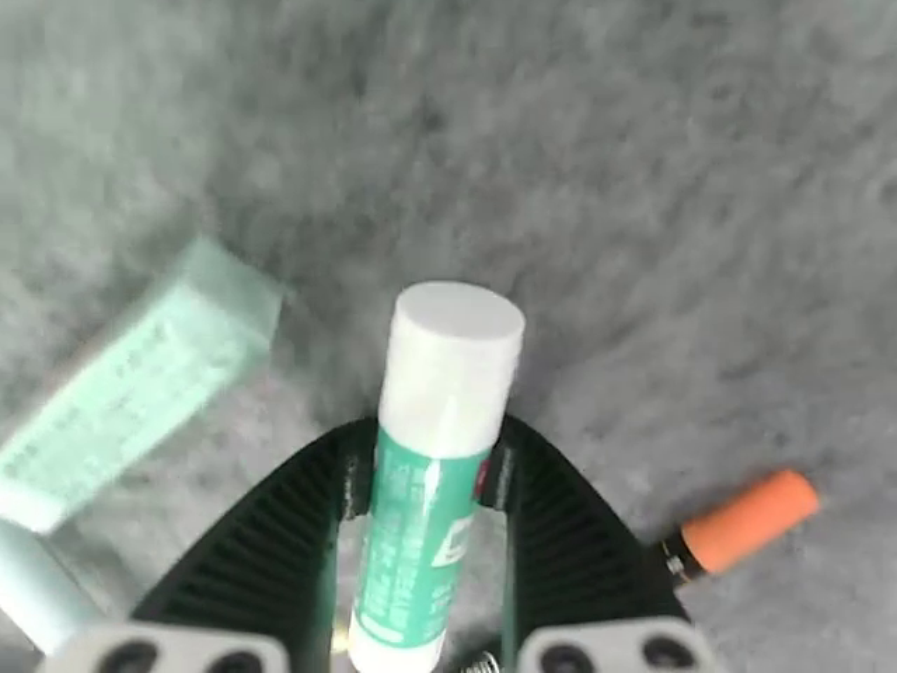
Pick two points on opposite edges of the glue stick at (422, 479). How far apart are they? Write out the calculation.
True size ≈ 1.8 cm
Edges: (374, 471), (477, 489)
Apparent size = √((477 - 374)² + (489 - 471)²) = 105 px
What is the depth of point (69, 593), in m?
0.13
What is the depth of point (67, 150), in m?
0.09
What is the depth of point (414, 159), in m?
0.09
